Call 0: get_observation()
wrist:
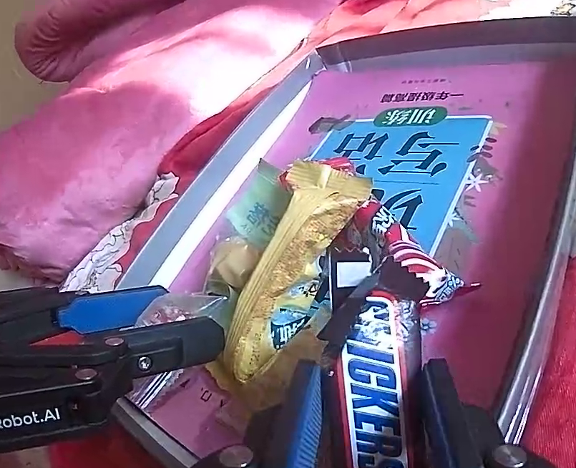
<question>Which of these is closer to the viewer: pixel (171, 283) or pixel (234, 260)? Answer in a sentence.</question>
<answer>Pixel (234, 260) sits closer.</answer>
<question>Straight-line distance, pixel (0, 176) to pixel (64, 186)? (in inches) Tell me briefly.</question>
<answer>approx 3.2 in</answer>
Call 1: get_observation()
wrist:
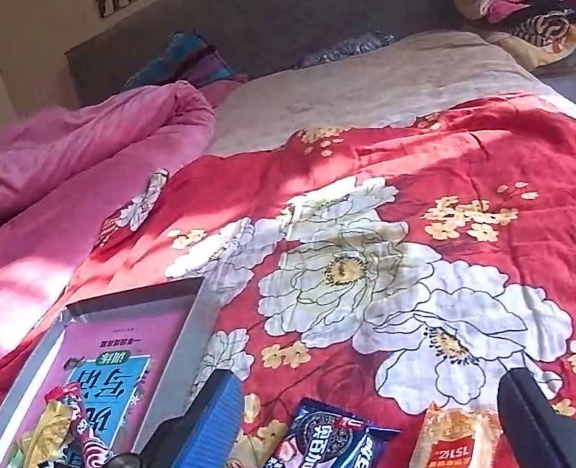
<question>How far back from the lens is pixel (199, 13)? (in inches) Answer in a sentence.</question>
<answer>I'd say 79.3 in.</answer>
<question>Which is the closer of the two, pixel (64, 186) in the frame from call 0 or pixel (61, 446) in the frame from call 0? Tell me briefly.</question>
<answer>Looks like pixel (61, 446) in the frame from call 0.</answer>
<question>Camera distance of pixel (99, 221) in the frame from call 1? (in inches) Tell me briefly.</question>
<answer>Roughly 28.6 in.</answer>
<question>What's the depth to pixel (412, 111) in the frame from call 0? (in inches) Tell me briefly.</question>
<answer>Estimated at 10.4 in.</answer>
